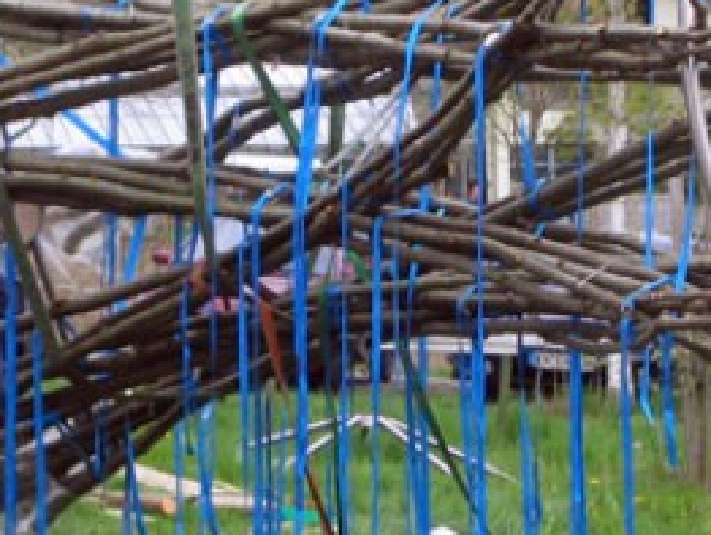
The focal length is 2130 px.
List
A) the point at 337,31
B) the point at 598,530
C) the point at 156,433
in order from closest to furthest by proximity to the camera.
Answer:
the point at 337,31 < the point at 156,433 < the point at 598,530

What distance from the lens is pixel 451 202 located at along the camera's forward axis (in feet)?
22.9

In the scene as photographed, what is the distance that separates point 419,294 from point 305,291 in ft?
1.22

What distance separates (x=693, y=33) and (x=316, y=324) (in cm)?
222

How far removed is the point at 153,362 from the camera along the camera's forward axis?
7348 mm

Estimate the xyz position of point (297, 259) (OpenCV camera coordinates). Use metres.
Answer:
(-0.18, -0.03, 6.60)

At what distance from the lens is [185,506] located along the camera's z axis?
35.8 ft

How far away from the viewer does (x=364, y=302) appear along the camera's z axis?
693 cm

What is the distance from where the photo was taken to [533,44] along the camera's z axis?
19.2 feet

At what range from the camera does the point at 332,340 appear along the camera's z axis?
711cm

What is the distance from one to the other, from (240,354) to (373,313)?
0.44 metres

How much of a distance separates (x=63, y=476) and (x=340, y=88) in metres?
2.00

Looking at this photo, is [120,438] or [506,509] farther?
[506,509]

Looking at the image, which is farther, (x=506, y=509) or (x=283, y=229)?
(x=506, y=509)

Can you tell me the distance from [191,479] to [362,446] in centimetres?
104

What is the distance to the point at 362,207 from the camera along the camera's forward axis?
6.65 metres

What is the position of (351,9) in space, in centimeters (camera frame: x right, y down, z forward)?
(-1, -80, 663)

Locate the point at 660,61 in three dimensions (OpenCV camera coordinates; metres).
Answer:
(0.83, -0.56, 5.74)

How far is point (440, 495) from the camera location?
11.2 meters

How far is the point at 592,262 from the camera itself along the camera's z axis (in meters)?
6.21

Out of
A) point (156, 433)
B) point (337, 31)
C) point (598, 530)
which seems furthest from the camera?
point (598, 530)

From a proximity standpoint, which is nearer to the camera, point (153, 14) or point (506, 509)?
point (153, 14)

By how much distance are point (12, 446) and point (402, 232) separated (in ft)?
5.09
